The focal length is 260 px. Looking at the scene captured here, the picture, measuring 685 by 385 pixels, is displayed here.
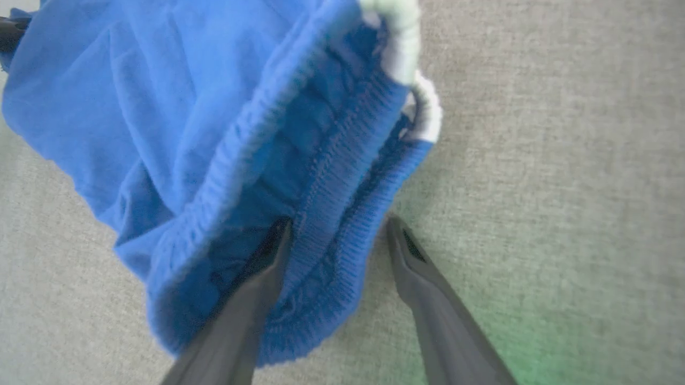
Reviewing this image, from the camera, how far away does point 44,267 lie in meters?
0.14

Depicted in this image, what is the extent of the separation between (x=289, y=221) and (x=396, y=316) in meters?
0.05

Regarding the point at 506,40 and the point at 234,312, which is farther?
the point at 506,40

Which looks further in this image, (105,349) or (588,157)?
(105,349)

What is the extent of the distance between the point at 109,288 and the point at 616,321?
0.20 m

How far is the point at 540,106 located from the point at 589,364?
0.266 feet

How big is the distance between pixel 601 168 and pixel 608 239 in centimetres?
2.2

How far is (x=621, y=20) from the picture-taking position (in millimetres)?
88

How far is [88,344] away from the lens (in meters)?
0.13

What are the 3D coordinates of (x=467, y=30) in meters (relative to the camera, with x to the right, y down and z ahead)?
(0.050, -0.064, 0.102)

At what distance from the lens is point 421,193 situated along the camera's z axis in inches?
3.64

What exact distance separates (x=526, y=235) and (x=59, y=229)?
0.743 feet

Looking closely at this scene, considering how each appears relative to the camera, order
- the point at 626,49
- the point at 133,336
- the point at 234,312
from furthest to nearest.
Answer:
the point at 133,336 > the point at 626,49 > the point at 234,312

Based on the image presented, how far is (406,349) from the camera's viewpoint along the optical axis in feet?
0.28

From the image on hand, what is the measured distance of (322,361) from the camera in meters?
0.09

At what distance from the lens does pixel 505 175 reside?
8.7 centimetres

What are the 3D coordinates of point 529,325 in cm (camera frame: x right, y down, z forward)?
(5.7, 4.0, 7.8)

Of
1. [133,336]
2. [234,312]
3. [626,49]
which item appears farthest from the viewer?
[133,336]

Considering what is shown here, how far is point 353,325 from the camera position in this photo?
92mm

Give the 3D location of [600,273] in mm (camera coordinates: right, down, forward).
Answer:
(77, 24, 75)

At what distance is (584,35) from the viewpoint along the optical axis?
90mm

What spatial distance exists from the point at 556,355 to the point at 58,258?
0.758ft

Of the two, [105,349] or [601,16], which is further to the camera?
[105,349]
